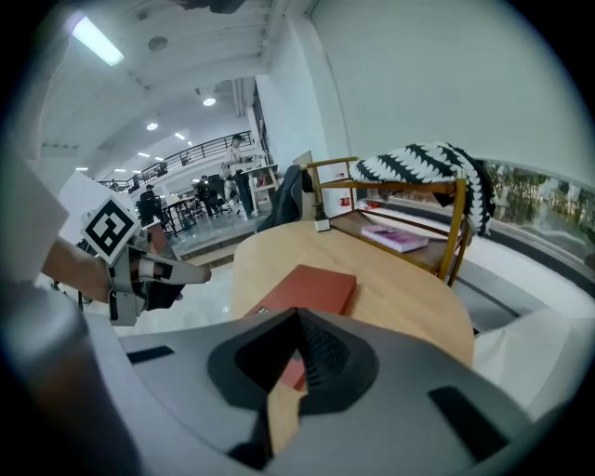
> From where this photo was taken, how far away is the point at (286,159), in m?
approx. 2.10 meters
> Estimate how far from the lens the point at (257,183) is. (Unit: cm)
approx. 225 centimeters
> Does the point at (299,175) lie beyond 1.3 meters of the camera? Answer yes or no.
no
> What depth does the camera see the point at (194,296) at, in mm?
approx. 1169 millimeters
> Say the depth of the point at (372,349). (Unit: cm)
approx. 5 centimeters
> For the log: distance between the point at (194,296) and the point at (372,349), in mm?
approx. 1674 millimeters
